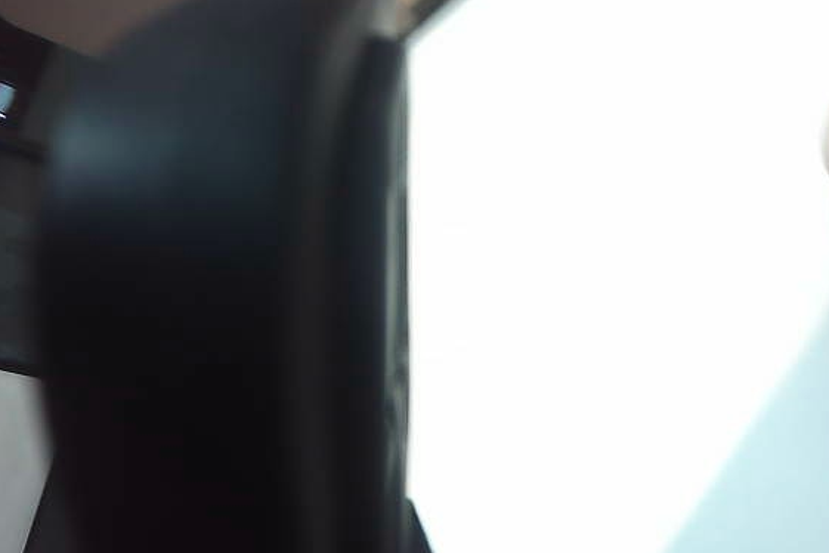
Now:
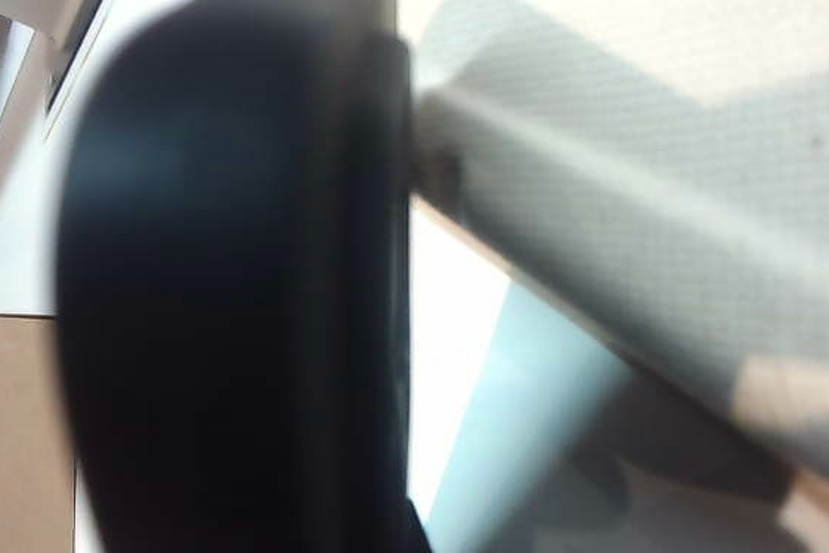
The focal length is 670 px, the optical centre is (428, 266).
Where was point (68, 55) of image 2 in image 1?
[426, 13]
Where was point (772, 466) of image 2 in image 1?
out of view
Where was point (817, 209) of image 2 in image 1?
out of view
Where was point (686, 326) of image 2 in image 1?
out of view
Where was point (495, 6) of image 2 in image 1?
out of view
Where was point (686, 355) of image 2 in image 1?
out of view
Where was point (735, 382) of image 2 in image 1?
out of view
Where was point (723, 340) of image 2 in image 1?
out of view
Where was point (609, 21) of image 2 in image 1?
out of view
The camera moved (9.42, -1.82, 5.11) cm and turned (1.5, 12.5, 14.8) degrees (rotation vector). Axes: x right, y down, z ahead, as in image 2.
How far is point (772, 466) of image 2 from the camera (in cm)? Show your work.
Same point in image 1: out of view, so can't triangulate
Depth ≈ 10.8 cm
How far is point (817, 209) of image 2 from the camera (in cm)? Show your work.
Same point in image 1: out of view, so can't triangulate
Depth ≈ 10.3 cm
